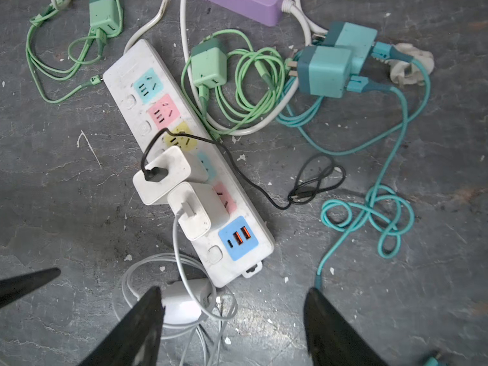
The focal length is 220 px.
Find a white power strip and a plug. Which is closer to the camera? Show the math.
White power strip: at (143, 88), depth ~ 27.8 cm
Plug: at (194, 198), depth ~ 18.5 cm
Depths: 18.5 < 27.8
Closer: plug
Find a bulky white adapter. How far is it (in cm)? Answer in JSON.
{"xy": [186, 169], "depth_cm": 19.3}
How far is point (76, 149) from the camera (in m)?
0.330
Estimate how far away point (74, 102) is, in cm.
34.1
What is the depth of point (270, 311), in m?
0.245
